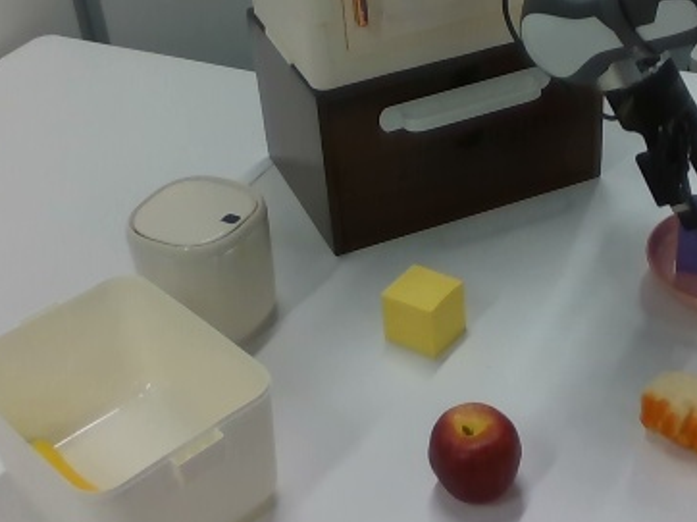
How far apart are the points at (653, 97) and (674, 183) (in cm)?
8.7
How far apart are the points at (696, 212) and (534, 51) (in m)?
0.273
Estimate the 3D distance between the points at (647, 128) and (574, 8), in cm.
23.1
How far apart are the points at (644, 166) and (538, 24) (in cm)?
22.1
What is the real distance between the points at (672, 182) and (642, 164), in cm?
3.4
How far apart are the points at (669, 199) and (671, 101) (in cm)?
9.7
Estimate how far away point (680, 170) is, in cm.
117.3
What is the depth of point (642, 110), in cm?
116.0
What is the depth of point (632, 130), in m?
1.180
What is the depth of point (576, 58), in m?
1.010
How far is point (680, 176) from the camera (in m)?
1.172
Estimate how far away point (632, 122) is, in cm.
117.2
